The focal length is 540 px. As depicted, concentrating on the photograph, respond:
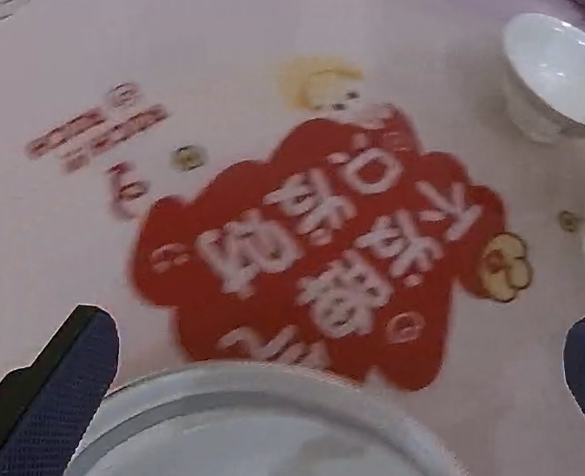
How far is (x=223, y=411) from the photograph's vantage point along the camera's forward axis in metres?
0.25

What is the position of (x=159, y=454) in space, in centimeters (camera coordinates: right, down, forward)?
(-6.0, 9.8, 23.6)

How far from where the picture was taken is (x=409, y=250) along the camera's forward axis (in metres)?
0.32

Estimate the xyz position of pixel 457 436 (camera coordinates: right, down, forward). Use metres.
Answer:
(0.082, 0.104, 0.268)

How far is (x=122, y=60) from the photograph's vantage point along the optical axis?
35.4 centimetres

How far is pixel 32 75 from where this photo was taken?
0.33 metres

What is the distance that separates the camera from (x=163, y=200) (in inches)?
11.92

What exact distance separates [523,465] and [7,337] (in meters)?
0.27

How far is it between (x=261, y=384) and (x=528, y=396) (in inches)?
5.92

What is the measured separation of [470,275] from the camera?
320 millimetres

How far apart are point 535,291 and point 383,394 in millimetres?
123

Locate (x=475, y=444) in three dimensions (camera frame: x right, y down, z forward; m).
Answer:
(0.092, 0.109, 0.268)

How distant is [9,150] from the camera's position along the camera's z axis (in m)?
0.29

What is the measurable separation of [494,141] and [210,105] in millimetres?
211

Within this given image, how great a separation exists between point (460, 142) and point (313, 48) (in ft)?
0.44

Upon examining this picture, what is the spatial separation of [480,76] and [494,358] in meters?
0.25

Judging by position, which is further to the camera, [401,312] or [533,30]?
[533,30]

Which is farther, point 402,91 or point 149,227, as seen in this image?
point 402,91

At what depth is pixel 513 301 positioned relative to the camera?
1.034ft

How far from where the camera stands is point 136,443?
235 millimetres

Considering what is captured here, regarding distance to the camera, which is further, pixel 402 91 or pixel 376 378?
pixel 402 91
